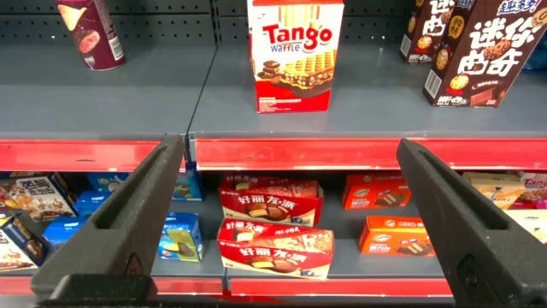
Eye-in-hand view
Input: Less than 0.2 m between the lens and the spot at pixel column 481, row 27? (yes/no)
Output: no
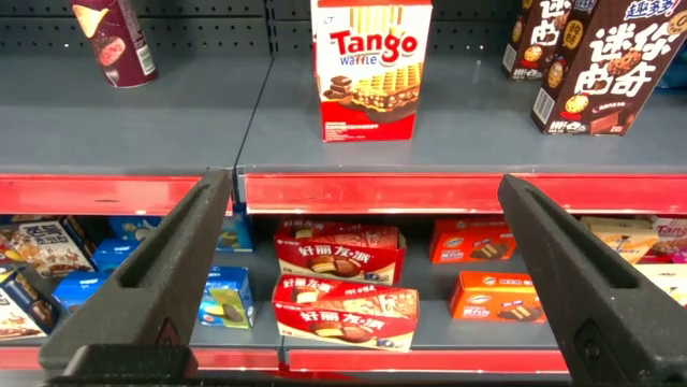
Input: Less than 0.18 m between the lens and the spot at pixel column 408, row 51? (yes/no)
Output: no
